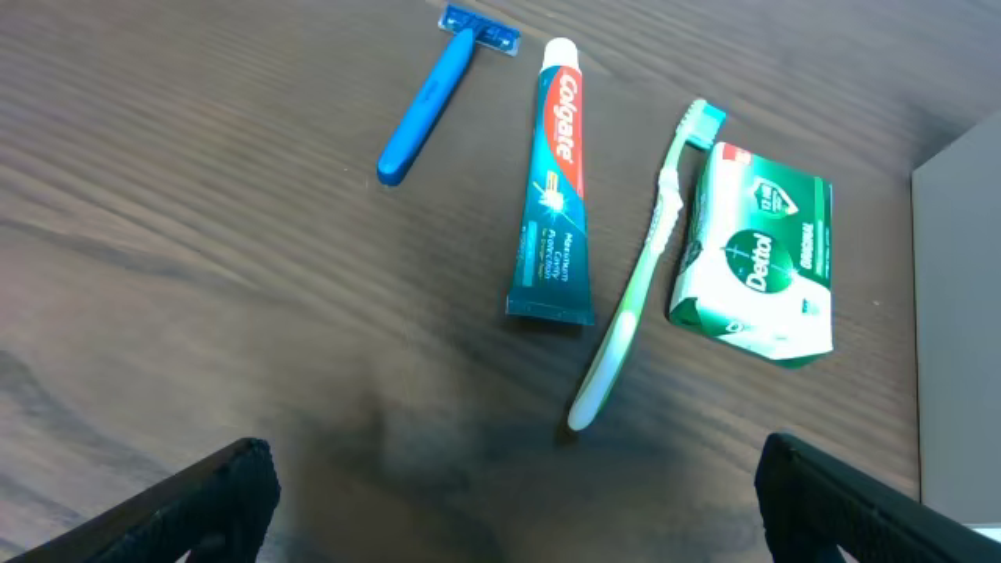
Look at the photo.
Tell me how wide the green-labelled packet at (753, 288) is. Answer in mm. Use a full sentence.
A grasp on the green-labelled packet at (753, 288) requires a jaw opening of about 55 mm.
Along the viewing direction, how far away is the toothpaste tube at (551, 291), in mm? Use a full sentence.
The depth of the toothpaste tube at (551, 291) is 194 mm.
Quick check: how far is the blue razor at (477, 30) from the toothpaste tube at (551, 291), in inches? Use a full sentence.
Measured in 3D, the distance from the blue razor at (477, 30) to the toothpaste tube at (551, 291) is 5.9 in.
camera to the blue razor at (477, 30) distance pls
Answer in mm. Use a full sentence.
From the lens, the blue razor at (477, 30) is about 257 mm away.
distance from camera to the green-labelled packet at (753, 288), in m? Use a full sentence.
Measured from the camera, the green-labelled packet at (753, 288) is 0.187 m away.
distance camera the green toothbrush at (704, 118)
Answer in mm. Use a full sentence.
Looking through the camera, the green toothbrush at (704, 118) is about 254 mm away.
